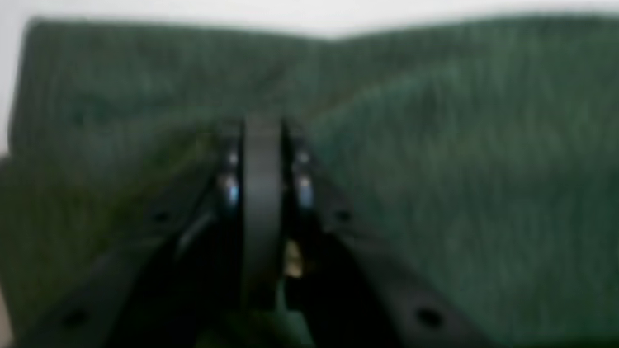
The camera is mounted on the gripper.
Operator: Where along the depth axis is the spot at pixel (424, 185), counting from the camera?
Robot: 136 millimetres
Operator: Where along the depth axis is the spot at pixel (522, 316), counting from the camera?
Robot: 133 millimetres
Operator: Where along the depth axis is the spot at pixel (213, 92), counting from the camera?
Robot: 155 millimetres
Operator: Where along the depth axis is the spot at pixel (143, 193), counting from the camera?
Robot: 145 millimetres
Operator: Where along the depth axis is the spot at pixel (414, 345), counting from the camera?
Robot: 61 millimetres
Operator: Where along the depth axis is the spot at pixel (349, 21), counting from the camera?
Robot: 193 millimetres
